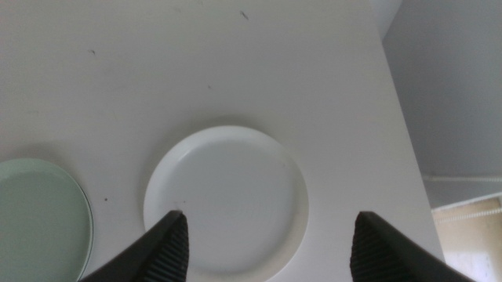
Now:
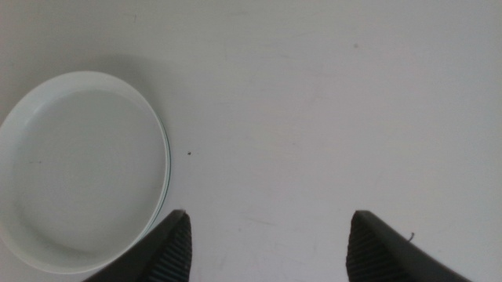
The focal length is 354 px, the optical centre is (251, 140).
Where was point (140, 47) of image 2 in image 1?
[45, 130]
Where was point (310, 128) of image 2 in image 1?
[193, 151]
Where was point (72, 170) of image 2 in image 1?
[10, 245]
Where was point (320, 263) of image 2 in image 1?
[227, 248]
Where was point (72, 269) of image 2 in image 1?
out of view
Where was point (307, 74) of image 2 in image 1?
[182, 114]
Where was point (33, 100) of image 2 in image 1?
out of view
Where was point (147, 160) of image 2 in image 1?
[71, 216]
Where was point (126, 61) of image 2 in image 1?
[36, 144]
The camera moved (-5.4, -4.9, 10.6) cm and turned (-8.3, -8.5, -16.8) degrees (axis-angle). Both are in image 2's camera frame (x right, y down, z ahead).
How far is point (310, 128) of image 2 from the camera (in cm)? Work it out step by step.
Match in image 1: (193, 151)
Lens distortion: small
With the camera's turn undone = (193, 151) rotated by (8.3, 8.5, 16.8) degrees = (252, 91)
Disparity in x = 252 - 310 = -58 px
Pixels from centre = 252 - 251 = 1 px
Depth = (focal length * move right - pixels from centre * move ahead) / disparity = (354 * (-5.4) - 1 * 10.6) / (-58) = (-1911.6 - 10.6) / (-58) = -1922.2 / (-58) = 33.1 cm
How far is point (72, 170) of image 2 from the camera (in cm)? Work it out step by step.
Match in image 1: (10, 245)
Lens distortion: small
With the camera's turn undone = (10, 245) rotated by (8.3, 8.5, 16.8) degrees = (73, 127)
Disparity in y = 127 - 170 = -43 px
Pixels from centre = 127 - 140 = -13 px
Depth = (focal length * move down - pixels from centre * move ahead) / disparity = (354 * (-4.9) - (-13) * 10.6) / (-43) = (-1734.6 - (-137.8)) / (-43) = -1596.8 / (-43) = 37.1 cm
